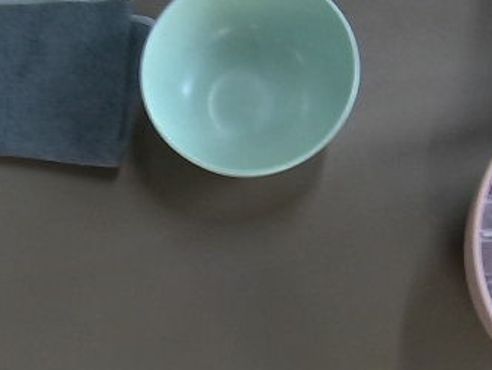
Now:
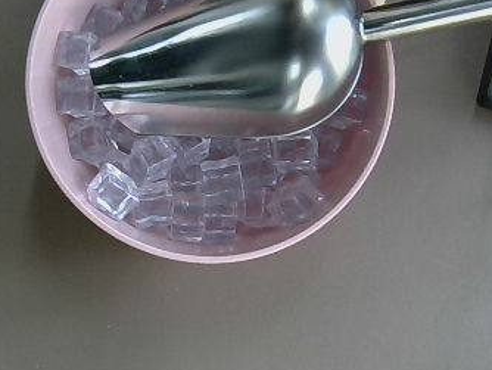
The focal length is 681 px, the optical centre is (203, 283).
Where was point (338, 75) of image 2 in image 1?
out of view
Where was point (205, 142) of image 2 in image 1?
out of view
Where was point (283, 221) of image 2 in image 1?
out of view
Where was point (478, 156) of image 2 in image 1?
out of view
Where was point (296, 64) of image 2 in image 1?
out of view
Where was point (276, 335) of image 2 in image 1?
out of view
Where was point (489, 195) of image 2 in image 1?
out of view
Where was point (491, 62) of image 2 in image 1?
out of view
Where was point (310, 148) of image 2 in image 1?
out of view
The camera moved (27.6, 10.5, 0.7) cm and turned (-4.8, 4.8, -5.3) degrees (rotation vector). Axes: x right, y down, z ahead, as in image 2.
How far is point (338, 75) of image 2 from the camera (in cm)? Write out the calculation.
In image 1: out of view, so can't triangulate
Estimated depth ≈ 35.7 cm
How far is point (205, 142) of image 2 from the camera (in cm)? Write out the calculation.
In image 1: out of view, so can't triangulate
Estimated depth ≈ 39.2 cm
